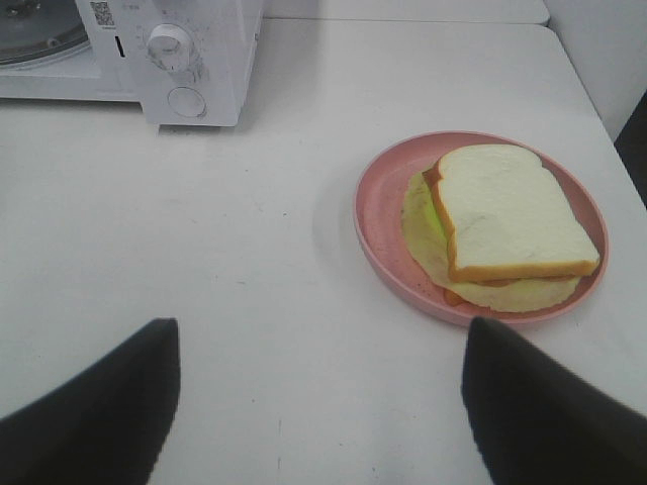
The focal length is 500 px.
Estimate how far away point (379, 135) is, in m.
0.53
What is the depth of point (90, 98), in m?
0.50
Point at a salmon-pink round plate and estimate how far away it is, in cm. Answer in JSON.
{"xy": [382, 184], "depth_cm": 47.2}
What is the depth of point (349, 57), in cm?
62.7
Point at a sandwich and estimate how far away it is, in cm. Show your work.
Pixel: (492, 231)
Edge pixels: (447, 153), (536, 309)
Span in the image = sqrt((536 - 447)^2 + (309 - 153)^2) = 180 px
Actual span: about 14.9 cm
Distance = focal length * actual span / span in the image = 500 * 14.9 / 180 = 41.4 cm
